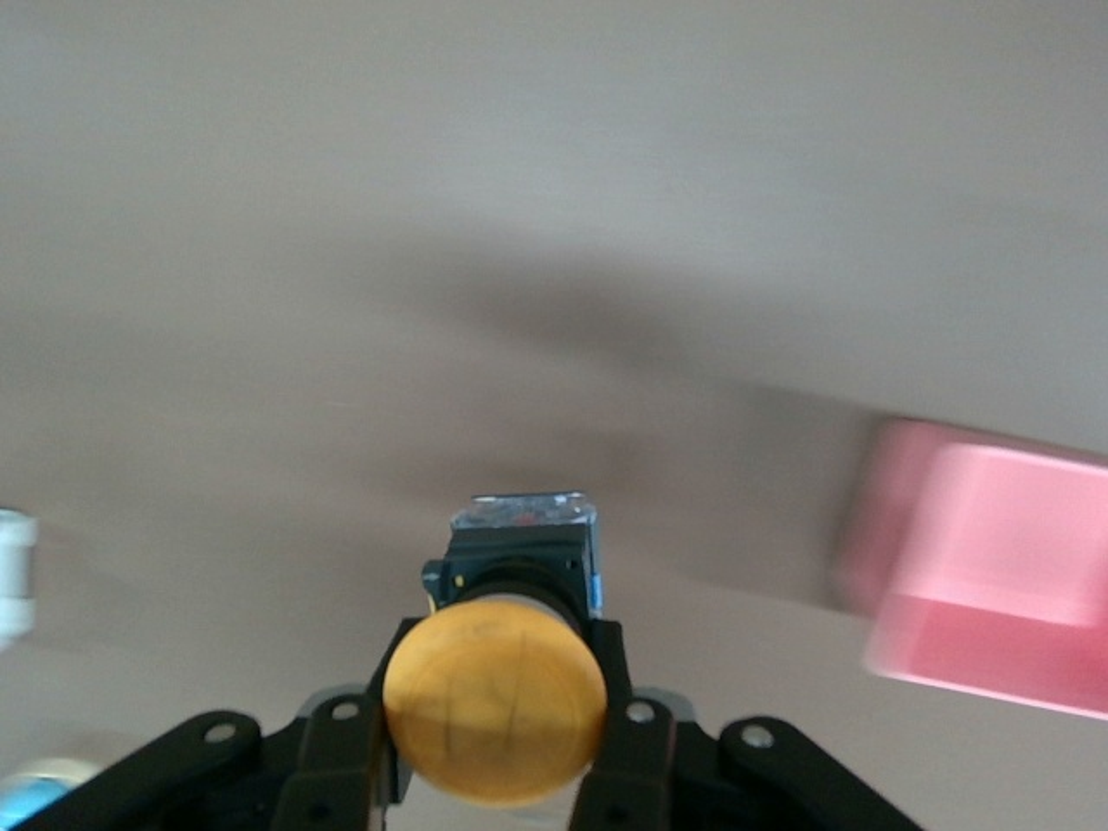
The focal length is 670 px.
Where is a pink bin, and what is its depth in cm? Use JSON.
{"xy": [987, 591], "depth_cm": 35.3}
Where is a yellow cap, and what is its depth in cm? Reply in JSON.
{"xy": [497, 696], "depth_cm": 11.3}
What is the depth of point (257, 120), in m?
0.311
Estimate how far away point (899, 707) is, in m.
0.374
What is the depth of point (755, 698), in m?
0.376
